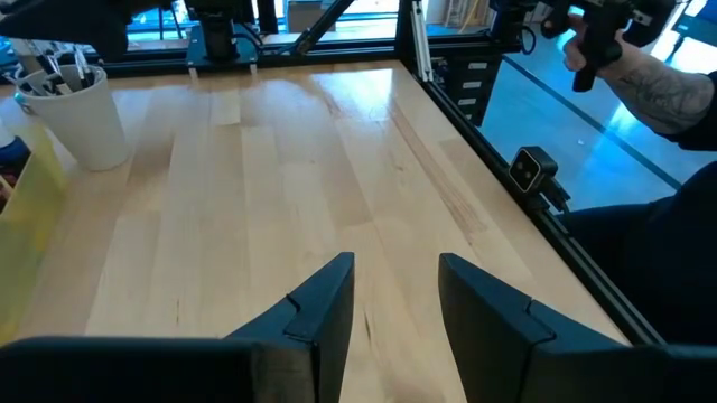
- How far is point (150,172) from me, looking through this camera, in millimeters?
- About 462 millimeters
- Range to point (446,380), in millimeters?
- About 297 millimeters
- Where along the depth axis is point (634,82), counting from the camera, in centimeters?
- About 50.3 centimeters
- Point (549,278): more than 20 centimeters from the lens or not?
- Yep
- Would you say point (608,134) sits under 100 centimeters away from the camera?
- Nope
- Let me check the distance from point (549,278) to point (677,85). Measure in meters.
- About 0.357 meters
